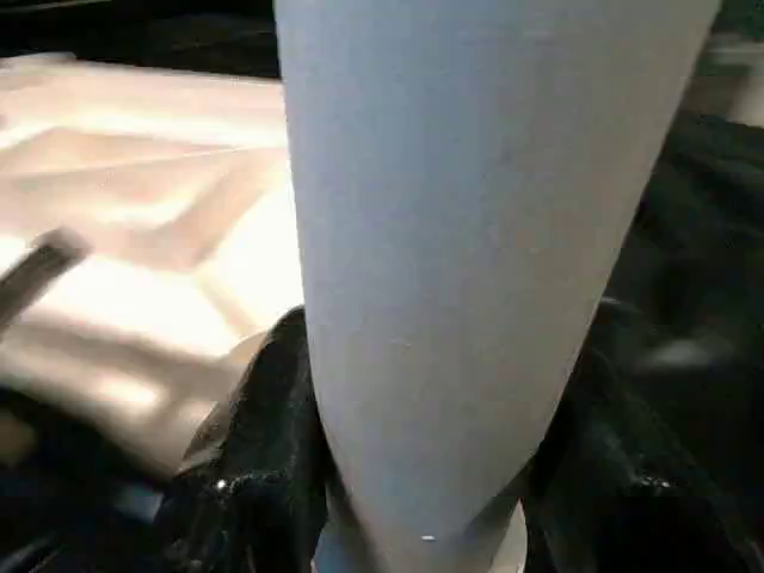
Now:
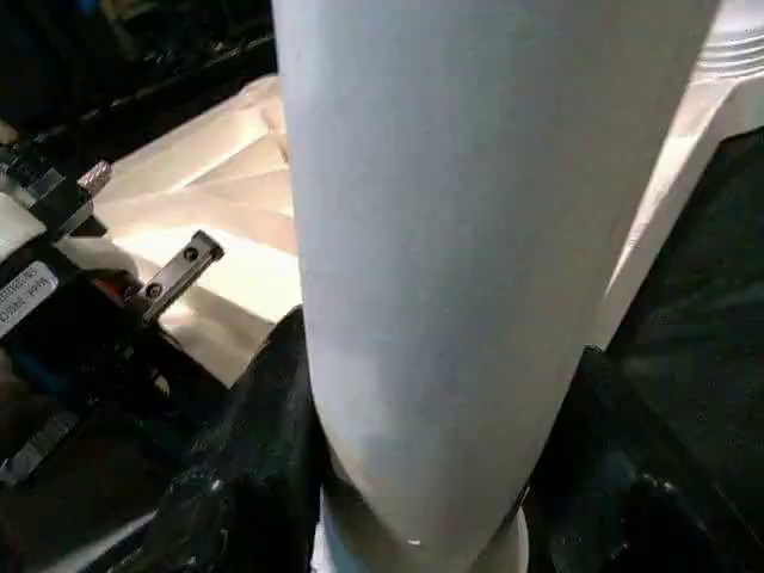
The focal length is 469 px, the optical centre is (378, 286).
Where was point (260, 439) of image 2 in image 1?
on the gripper
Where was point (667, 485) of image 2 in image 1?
on the gripper
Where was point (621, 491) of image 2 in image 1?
on the gripper
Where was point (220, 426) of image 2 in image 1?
on the gripper
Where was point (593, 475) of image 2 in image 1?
on the gripper
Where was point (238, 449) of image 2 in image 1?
on the gripper
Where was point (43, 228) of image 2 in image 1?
out of view
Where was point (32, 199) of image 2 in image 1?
out of view
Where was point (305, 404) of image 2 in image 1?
on the gripper
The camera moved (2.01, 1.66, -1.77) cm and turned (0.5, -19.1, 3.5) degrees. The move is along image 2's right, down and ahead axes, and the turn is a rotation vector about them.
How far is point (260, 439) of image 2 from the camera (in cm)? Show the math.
Match in image 1: it moves with the camera, so can't triangulate
Estimated depth ≈ 6.3 cm
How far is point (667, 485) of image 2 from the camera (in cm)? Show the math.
Match in image 1: it moves with the camera, so can't triangulate
Estimated depth ≈ 5.7 cm
